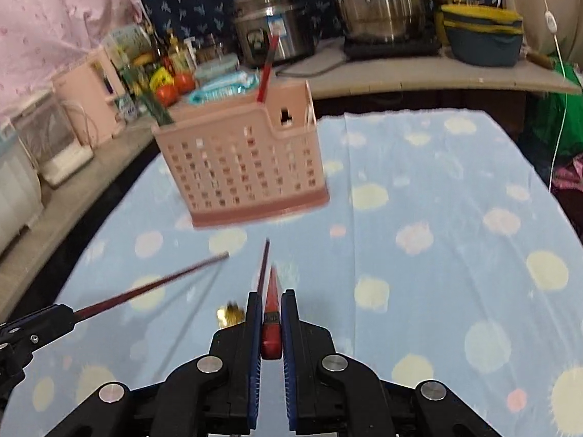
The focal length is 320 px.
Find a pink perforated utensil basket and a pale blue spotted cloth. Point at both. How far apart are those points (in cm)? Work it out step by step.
Pink perforated utensil basket: at (240, 160), depth ≈ 35.4 cm
Pale blue spotted cloth: at (443, 264), depth ≈ 27.6 cm
Difference across the image ≈ 23.0 cm
Depth difference = 35.4 - 27.6 = 7.8 cm
Distance = √(difference across the image² + depth difference²) = √(23.0² + 7.8²) = 24.3 cm
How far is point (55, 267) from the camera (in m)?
0.46
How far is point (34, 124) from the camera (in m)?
0.69
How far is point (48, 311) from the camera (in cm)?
15.8
